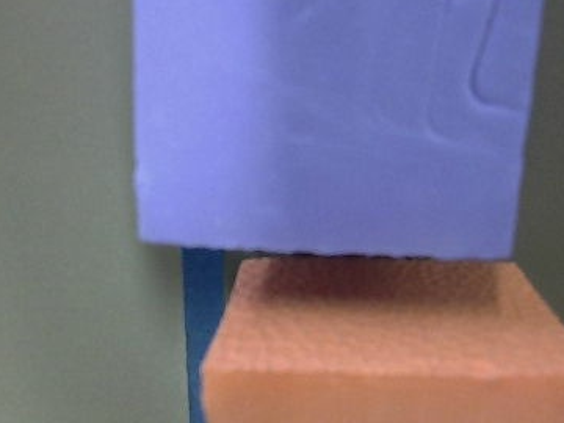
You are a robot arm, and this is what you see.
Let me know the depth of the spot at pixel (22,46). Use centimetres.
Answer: 17.1
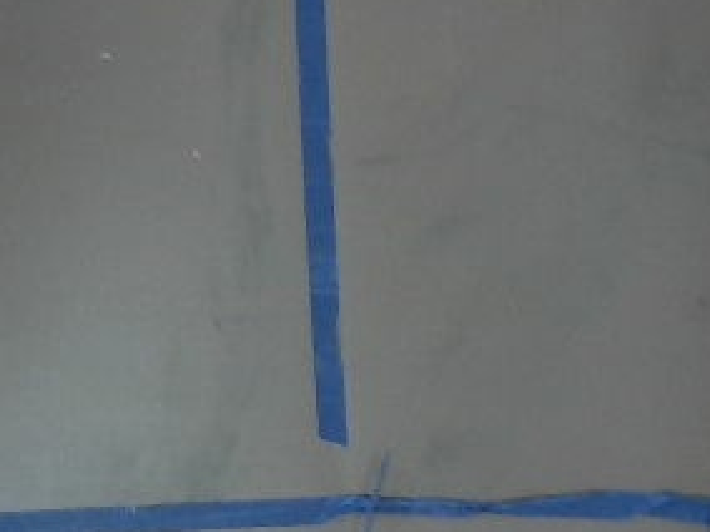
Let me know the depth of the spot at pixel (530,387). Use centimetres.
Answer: 40.2
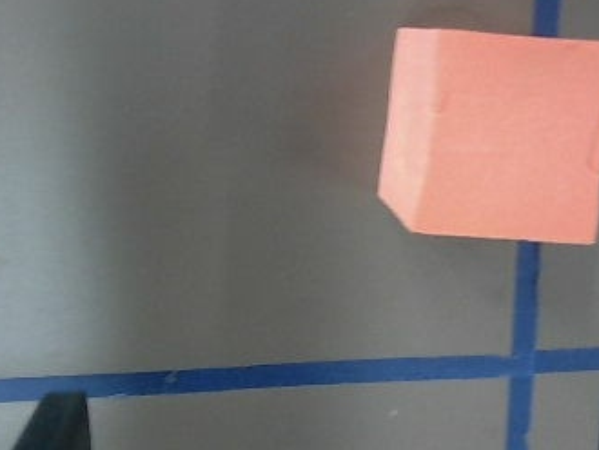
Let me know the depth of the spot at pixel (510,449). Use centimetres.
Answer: 35.0
